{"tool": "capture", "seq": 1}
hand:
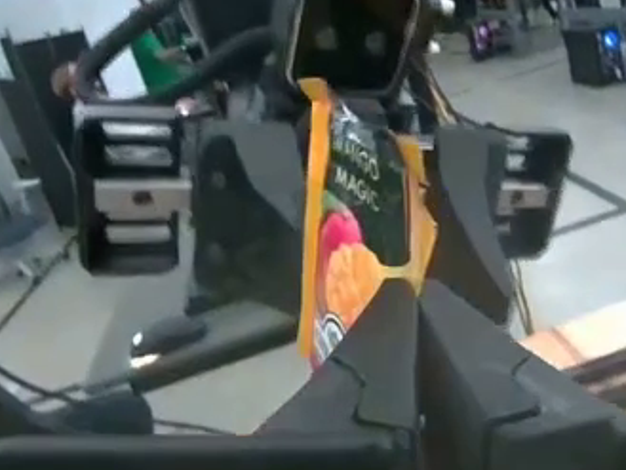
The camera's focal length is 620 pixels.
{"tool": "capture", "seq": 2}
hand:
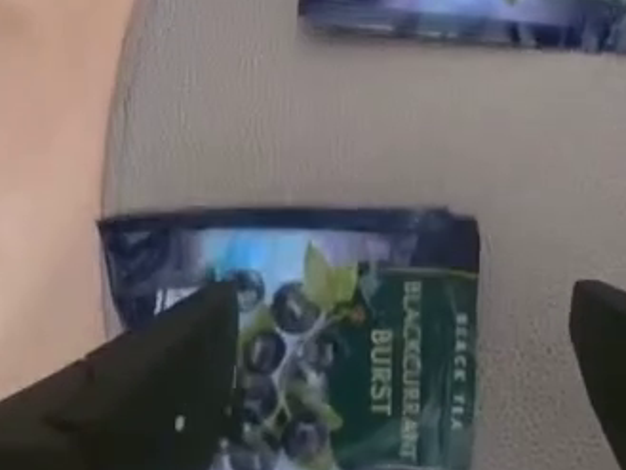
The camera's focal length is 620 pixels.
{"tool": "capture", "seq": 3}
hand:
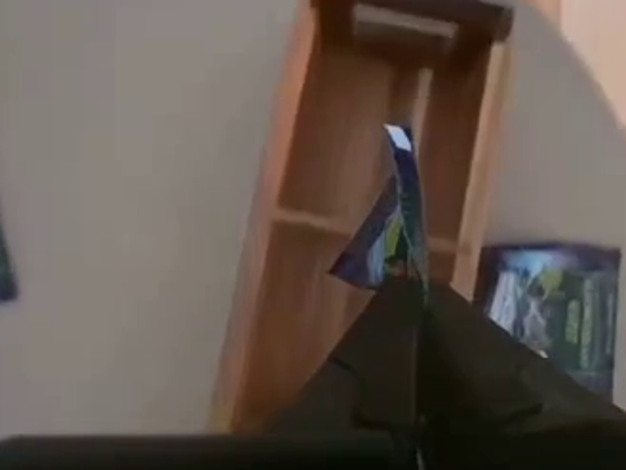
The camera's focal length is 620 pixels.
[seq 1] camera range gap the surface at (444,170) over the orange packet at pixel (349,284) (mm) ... 75
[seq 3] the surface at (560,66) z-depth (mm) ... 263
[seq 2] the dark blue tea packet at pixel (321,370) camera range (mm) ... 125
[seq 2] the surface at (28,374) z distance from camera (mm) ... 141
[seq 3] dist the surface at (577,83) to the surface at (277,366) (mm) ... 177
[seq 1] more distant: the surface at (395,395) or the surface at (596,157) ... surface at (596,157)
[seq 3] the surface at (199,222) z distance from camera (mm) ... 259
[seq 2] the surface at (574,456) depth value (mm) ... 126
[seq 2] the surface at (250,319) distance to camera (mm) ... 125
